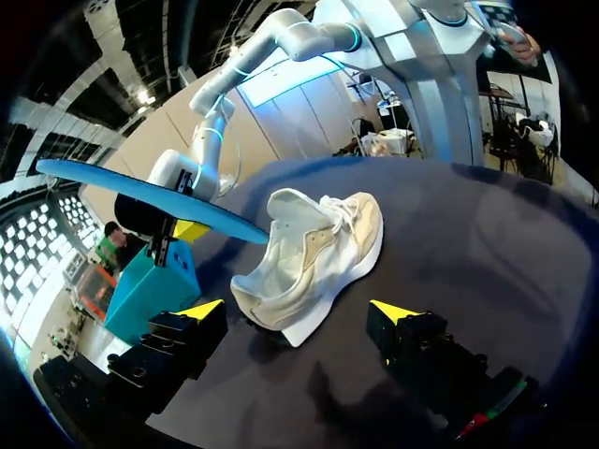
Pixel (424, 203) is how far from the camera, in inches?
12.8
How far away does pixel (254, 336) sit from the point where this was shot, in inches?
11.2
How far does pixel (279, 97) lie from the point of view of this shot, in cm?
205.3
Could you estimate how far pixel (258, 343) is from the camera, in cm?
27.0
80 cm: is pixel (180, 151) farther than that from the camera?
Yes.
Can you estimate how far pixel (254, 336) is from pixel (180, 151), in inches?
89.1
